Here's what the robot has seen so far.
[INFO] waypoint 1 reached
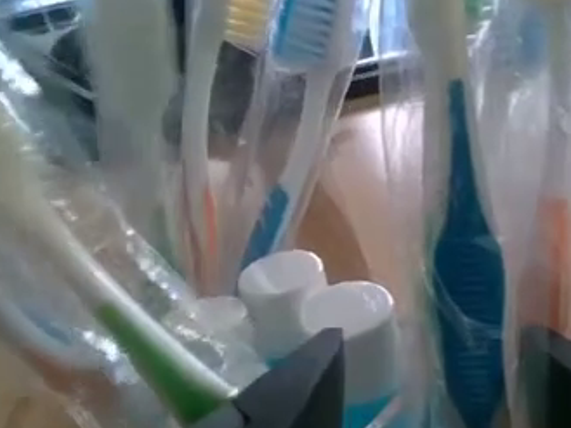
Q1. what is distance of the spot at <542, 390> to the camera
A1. The spot at <542, 390> sits about 8.6cm away.

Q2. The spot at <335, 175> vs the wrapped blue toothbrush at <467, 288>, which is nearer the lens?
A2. That would be the wrapped blue toothbrush at <467, 288>.

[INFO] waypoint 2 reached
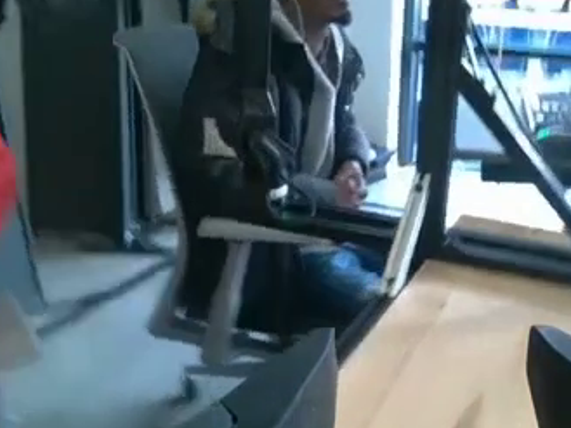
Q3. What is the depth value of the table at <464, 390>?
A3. 44.1cm from the camera.

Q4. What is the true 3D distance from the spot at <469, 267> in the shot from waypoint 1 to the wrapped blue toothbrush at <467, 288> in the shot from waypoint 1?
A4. My estimate is 0.4cm.

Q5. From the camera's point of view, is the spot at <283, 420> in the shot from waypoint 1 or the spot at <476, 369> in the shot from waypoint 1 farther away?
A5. the spot at <476, 369> in the shot from waypoint 1

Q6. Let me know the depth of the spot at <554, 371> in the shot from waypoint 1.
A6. 8.1cm from the camera.

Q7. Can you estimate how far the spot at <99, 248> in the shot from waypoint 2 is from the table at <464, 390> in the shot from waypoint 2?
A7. That's roughly 252.6cm.

